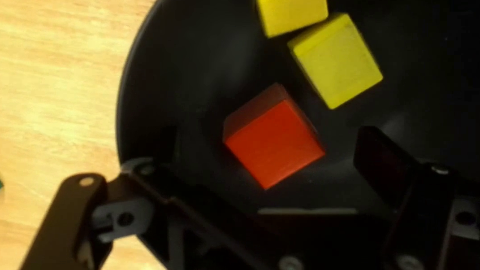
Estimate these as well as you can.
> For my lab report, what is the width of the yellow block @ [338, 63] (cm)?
Approximately 2.8 centimeters.
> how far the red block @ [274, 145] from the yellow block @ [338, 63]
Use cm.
Approximately 4.6 centimeters.
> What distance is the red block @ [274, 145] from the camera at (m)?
Approximately 0.149 meters.
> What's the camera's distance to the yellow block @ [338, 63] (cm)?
Approximately 14.6 centimeters.
